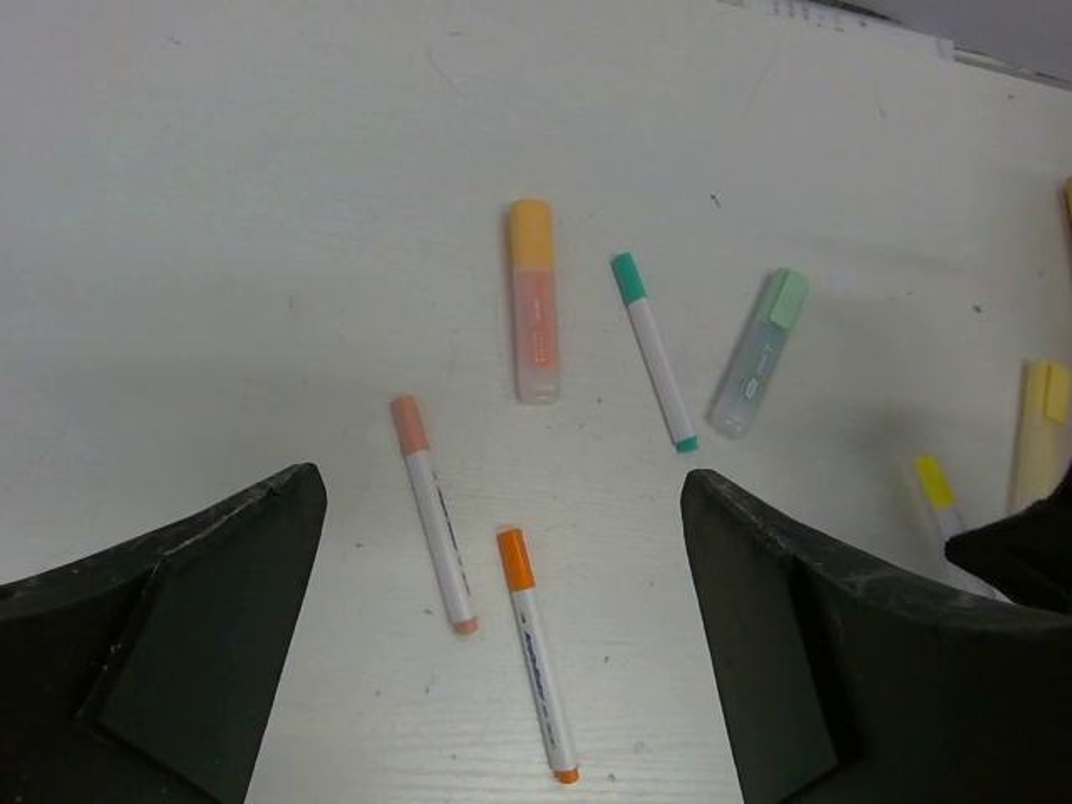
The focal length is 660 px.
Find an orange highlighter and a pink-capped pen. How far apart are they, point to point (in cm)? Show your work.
Orange highlighter: pixel (531, 302), depth ~ 36.3 cm
Pink-capped pen: pixel (432, 511), depth ~ 32.8 cm
Difference in the image plane ~ 12.1 cm
Depth difference = 36.3 - 32.8 = 3.5 cm
Straight-line distance = sqrt(difference in the image plane**2 + depth difference**2) = sqrt(12.1**2 + 3.5**2) = 12.6 cm
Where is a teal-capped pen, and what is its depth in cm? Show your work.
Pixel: (654, 352)
Edge pixels: (619, 253), (688, 451)
Span in the image = sqrt((688 - 619)**2 + (451 - 253)**2) = 210 px
Actual span ~ 12.3 cm
Depth = focal length * actual span / span in the image = 660 * 12.3 / 210 = 38.7 cm
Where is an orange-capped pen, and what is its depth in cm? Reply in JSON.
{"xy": [536, 654], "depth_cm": 32.3}
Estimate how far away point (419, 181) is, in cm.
38.2
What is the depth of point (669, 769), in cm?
32.9
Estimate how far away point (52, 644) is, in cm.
6.6
